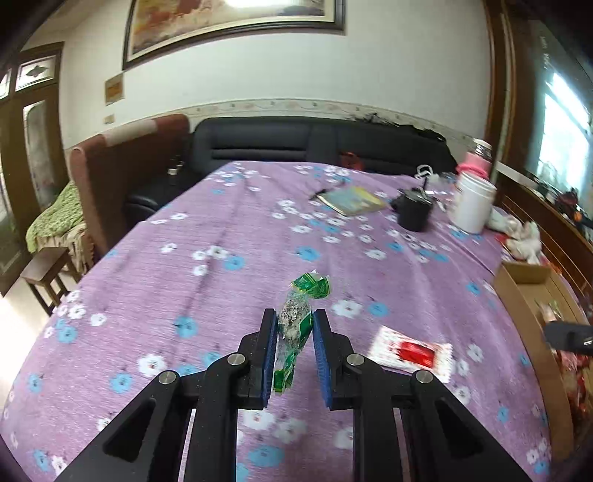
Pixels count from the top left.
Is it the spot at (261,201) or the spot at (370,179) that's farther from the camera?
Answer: Looks like the spot at (370,179).
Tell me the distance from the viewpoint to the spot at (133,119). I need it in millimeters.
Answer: It's 1399 millimeters away.
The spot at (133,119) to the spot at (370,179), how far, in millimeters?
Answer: 2127 millimeters or so.
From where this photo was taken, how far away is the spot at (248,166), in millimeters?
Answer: That's 559 millimeters.
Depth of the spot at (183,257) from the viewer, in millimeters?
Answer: Its depth is about 252 millimeters.
